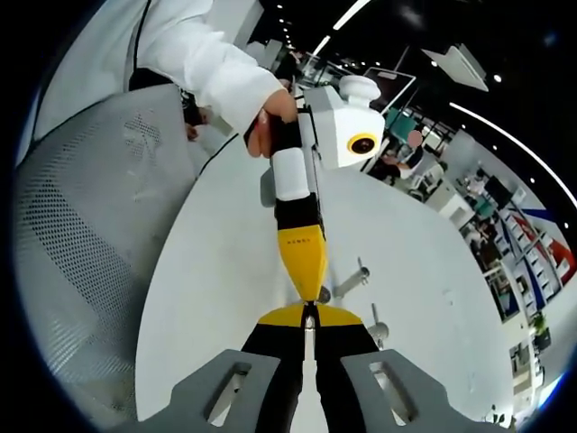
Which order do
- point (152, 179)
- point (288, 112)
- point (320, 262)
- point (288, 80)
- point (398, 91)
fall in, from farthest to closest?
point (288, 80)
point (398, 91)
point (152, 179)
point (288, 112)
point (320, 262)

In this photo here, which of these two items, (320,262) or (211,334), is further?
(211,334)

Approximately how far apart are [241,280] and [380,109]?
0.700 metres

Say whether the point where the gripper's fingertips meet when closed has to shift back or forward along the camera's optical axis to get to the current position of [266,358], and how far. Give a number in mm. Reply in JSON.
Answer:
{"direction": "back", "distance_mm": 72}

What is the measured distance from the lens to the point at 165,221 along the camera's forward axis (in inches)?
8.79

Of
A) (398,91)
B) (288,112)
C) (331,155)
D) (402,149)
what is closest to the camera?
(288,112)

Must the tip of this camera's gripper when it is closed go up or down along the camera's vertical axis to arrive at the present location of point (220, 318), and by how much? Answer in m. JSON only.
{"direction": "down", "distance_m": 0.038}

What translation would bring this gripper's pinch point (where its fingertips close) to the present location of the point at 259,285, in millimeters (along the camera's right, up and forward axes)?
(-52, -14, 87)

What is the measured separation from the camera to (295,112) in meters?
0.137

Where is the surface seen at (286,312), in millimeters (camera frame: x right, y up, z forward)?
(-8, -50, 97)

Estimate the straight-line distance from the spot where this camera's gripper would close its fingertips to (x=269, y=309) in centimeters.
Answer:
8.9

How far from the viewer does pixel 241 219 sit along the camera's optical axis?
10.65 inches

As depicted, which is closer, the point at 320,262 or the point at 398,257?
the point at 320,262

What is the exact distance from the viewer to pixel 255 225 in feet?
0.905

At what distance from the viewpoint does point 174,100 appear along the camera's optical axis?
18.8 centimetres

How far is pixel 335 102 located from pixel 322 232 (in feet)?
0.339

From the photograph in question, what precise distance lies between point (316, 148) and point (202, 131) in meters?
0.867

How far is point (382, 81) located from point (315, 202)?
0.810 meters

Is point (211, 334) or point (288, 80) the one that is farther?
point (288, 80)

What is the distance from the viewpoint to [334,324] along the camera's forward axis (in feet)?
0.276

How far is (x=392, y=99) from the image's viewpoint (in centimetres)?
52.6

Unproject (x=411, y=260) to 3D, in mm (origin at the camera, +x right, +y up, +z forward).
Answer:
(259, -91, 386)

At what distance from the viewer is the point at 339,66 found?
11.322ft

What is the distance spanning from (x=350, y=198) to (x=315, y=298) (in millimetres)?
370

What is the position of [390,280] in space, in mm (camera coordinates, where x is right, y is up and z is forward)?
(165, -109, 310)

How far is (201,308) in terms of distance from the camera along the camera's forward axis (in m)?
0.164

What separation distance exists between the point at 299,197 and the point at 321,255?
38 millimetres
